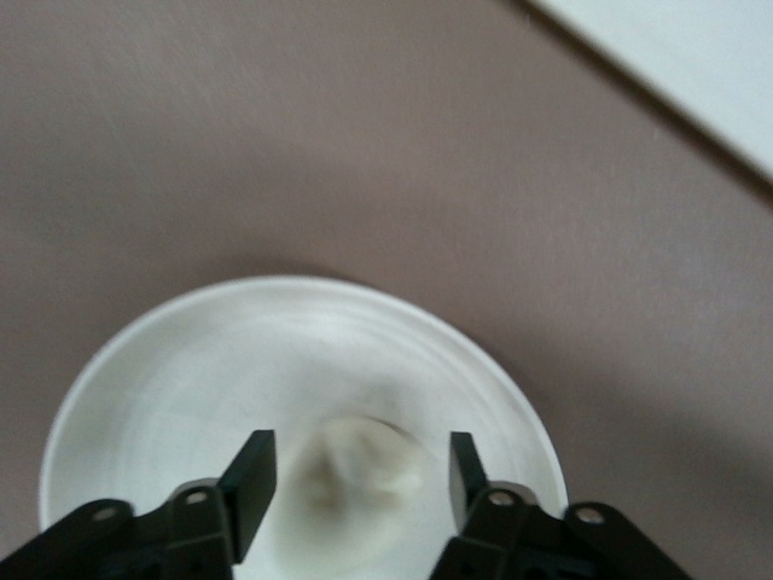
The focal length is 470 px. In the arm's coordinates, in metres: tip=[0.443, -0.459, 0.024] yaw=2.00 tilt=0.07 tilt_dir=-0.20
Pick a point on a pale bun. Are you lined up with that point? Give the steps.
Pale bun: pixel (356, 464)
Going straight down, the gripper lands at: (367, 438)
Offset right in the image ~ -0.005 m
Offset up in the image ~ -0.012 m
Image right, in the arm's axes = (cos(yaw), sin(yaw)) = (cos(2.00), sin(2.00)) = (-0.416, 0.909)
Image up, in the arm's axes = (-sin(yaw), cos(yaw)) = (-0.909, -0.416)
Move = offset right * image right + offset up * image up = -0.005 * (-0.416, 0.909) + (-0.012) * (-0.909, -0.416) = (0.013, 0.000) m
Goal = tip + move = (0.443, -0.459) + (0.013, 0.000) = (0.456, -0.459) m
Length of the move = sqrt(0.013**2 + 0.000**2) = 0.013 m
Lined up (within 0.02 m)? 0.013 < 0.02, so yes
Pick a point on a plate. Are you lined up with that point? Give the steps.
Plate: pixel (182, 364)
Going straight down, the gripper lands at: (367, 438)
Offset right in the image ~ -0.070 m
Offset up in the image ~ 0.035 m
Image right, in the arm's axes = (cos(yaw), sin(yaw)) = (cos(2.00), sin(2.00)) = (-0.416, 0.909)
Image up, in the arm's axes = (-sin(yaw), cos(yaw)) = (-0.909, -0.416)
Move = offset right * image right + offset up * image up = -0.070 * (-0.416, 0.909) + 0.035 * (-0.909, -0.416) = (-0.003, -0.078) m
Goal = tip + move = (0.443, -0.459) + (-0.003, -0.078) = (0.440, -0.537) m
Length of the move = sqrt((-0.003)**2 + (-0.078)**2) = 0.078 m
Lined up (within 0.02 m)? 0.078 >= 0.02, so no
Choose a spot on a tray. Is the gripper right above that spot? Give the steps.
Tray: pixel (689, 62)
Going straight down, the gripper lands at: (367, 438)
Offset right in the image ~ 0.116 m
Offset up in the image ~ 0.139 m
Image right, in the arm's axes = (cos(yaw), sin(yaw)) = (cos(2.00), sin(2.00)) = (-0.416, 0.909)
Image up, in the arm's axes = (-sin(yaw), cos(yaw)) = (-0.909, -0.416)
Move = offset right * image right + offset up * image up = 0.116 * (-0.416, 0.909) + 0.139 * (-0.909, -0.416) = (-0.175, 0.048) m
Goal = tip + move = (0.443, -0.459) + (-0.175, 0.048) = (0.268, -0.411) m
Length of the move = sqrt((-0.175)**2 + 0.048**2) = 0.181 m
Lined up (within 0.02 m)? 0.181 >= 0.02, so no
